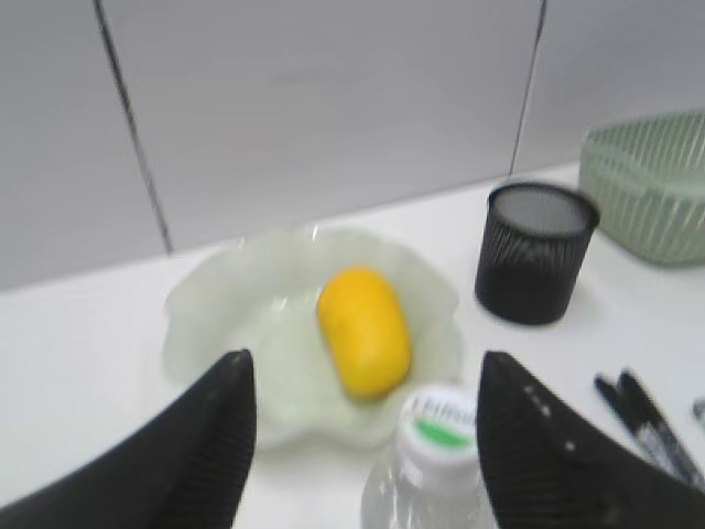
The mango at [364, 331] is at a depth of 0.370 m.
Of the bottle cap at [441, 424] and the plate at [220, 320], the one sitting further away is the plate.
Of pixel [452, 499] and pixel [396, 61], the one farther from the camera is pixel [396, 61].
Relative to the camera, pixel [172, 456] sits at a depth of 0.077 m.
Straight-line distance, the plate at [220, 320] to the mango at [364, 331]: 0.117 m.
Pixel [182, 108] has a depth from the camera of 0.443 m.
Pixel [45, 299] lies at roughly 0.467 m from the camera.
